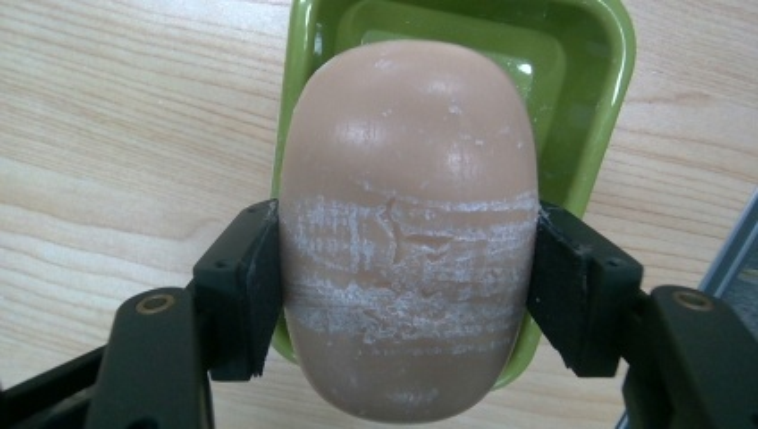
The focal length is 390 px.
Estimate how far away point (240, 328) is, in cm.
6.5
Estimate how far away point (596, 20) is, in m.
0.106
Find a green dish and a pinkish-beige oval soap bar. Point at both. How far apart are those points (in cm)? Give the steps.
Green dish: pixel (558, 42), depth ≈ 12.2 cm
Pinkish-beige oval soap bar: pixel (408, 204), depth ≈ 6.7 cm
Offset in the image plane ≈ 7.4 cm
Depth offset = 12.2 - 6.7 = 5.5 cm
Total distance = sqrt(offset in the image plane^2 + depth offset^2) = sqrt(7.4^2 + 5.5^2) = 9.2 cm
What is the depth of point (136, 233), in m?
0.153
